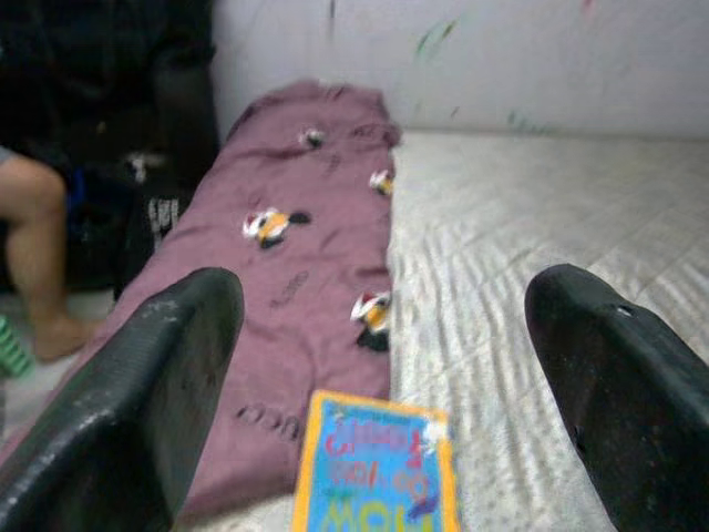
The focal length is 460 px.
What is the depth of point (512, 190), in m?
1.073
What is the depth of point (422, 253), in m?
0.830
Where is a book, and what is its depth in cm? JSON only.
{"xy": [377, 471], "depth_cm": 44.8}
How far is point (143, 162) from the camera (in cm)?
117.0
